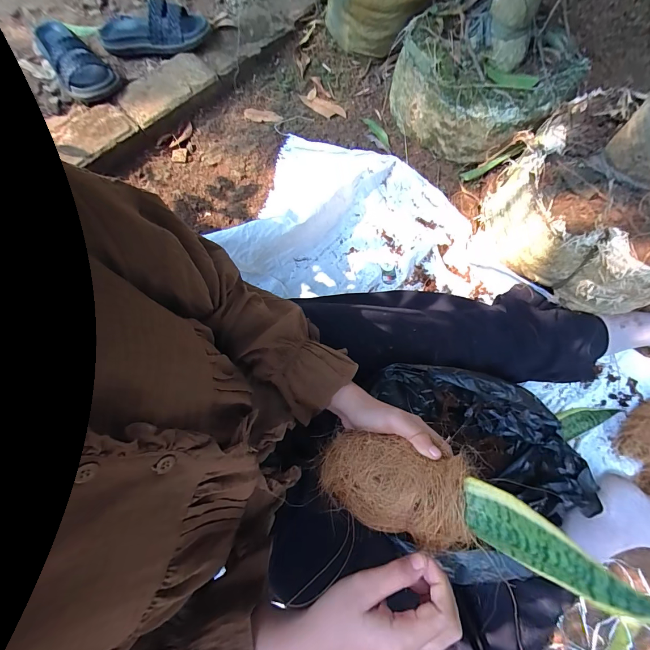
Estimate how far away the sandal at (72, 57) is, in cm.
68.8
